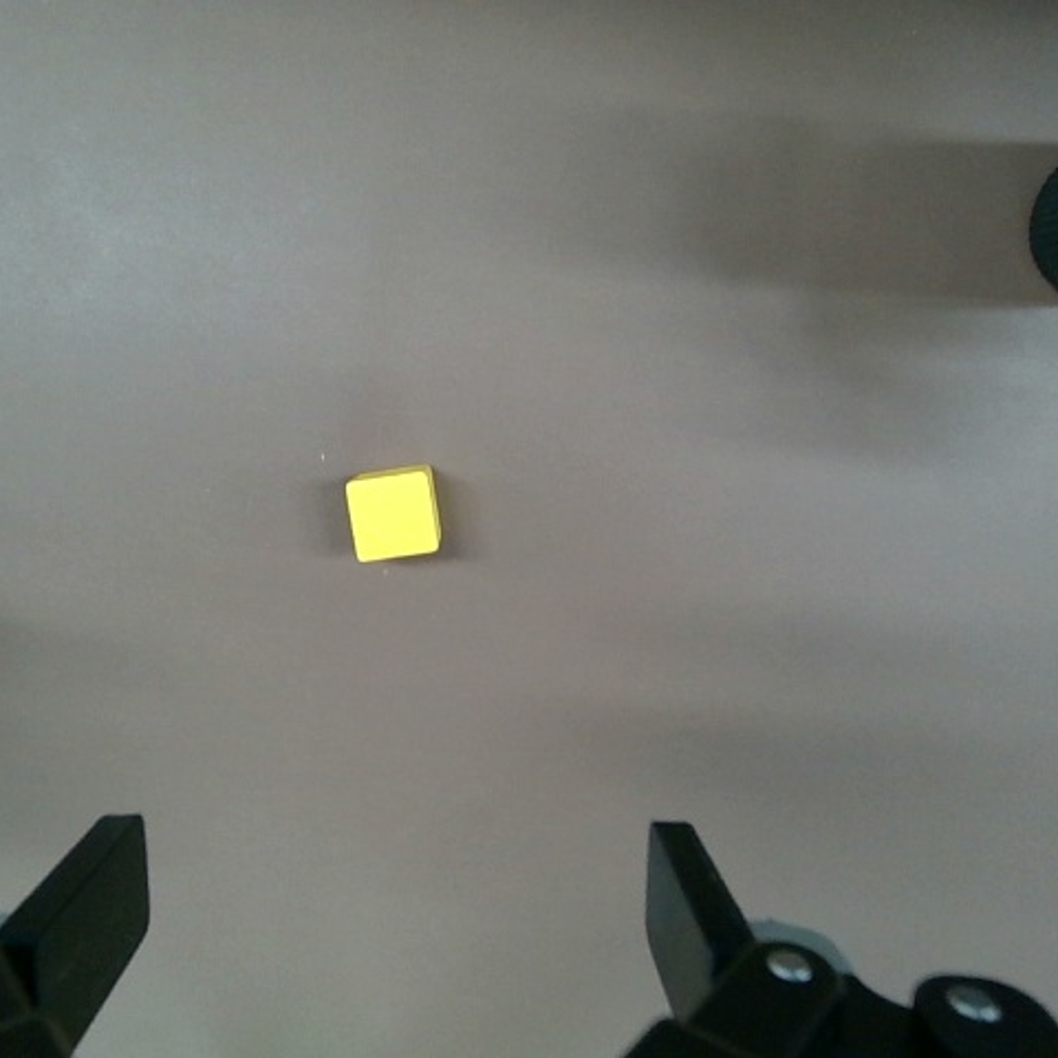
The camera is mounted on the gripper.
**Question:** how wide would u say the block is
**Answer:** Probably around 5.5 centimetres.

